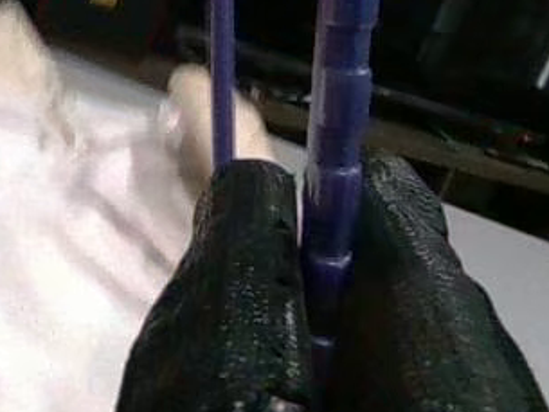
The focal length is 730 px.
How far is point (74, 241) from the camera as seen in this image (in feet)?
1.18

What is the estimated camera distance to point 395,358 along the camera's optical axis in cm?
6.6

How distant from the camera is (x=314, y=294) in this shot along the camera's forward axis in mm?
81

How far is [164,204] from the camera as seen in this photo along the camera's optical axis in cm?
44.6

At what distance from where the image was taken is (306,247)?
0.267 feet

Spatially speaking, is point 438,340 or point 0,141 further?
point 0,141

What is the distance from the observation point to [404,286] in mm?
71

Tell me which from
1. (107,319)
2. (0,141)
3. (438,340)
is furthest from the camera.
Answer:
(0,141)

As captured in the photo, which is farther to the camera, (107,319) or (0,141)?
(0,141)

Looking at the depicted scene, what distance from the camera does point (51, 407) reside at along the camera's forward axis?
0.26 meters

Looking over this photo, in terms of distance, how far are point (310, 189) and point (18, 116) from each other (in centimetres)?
43.7

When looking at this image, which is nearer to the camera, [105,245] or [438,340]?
[438,340]

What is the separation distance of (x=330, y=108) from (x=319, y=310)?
22 millimetres

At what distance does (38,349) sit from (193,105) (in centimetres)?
21.4

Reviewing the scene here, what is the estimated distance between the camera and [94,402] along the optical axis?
0.884ft

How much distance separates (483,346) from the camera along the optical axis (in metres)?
0.07

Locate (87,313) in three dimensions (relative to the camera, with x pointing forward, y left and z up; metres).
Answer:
(0.310, 0.079, -0.045)

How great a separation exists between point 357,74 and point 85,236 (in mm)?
314

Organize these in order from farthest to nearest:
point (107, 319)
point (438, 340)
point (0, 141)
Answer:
point (0, 141)
point (107, 319)
point (438, 340)

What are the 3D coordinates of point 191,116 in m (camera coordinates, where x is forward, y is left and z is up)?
(0.450, 0.052, 0.056)

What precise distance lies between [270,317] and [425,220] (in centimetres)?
2.6

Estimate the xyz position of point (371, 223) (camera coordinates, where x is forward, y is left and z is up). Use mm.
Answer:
(82, -11, -2)

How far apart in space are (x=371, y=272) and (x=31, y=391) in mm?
217
